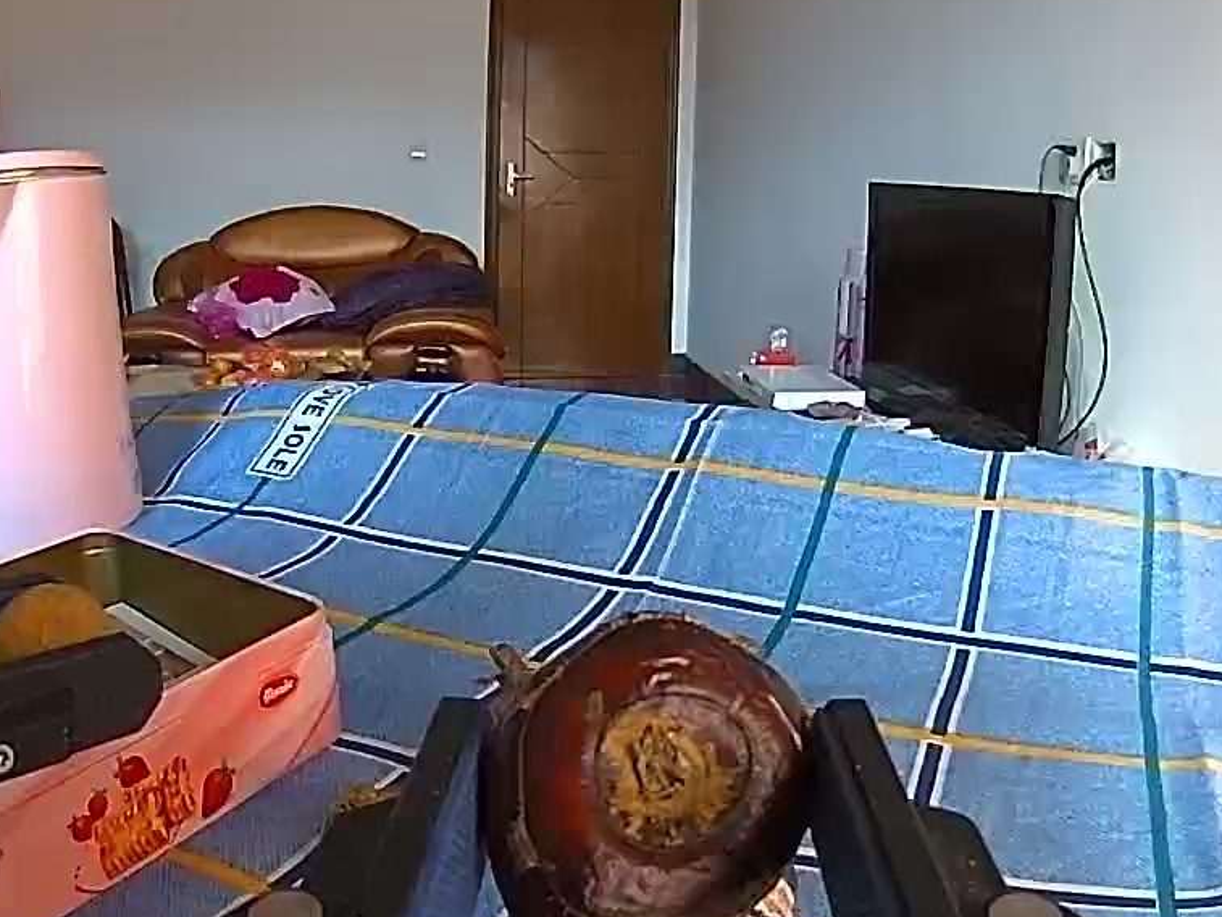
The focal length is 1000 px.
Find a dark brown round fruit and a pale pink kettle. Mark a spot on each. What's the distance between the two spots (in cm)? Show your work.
Dark brown round fruit: at (646, 782), depth ≈ 10.5 cm
Pale pink kettle: at (8, 234), depth ≈ 42.0 cm
Gap in the image plane ≈ 35.8 cm
Depth gap = 42.0 - 10.5 = 31.5 cm
Distance = sqrt(gap in the image plane^2 + depth gap^2) = sqrt(35.8^2 + 31.5^2) = 47.7 cm
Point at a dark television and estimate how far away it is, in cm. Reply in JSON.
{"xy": [969, 272], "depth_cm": 180.0}
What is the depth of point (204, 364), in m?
3.146
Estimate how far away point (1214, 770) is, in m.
0.290
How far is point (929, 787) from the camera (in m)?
0.301
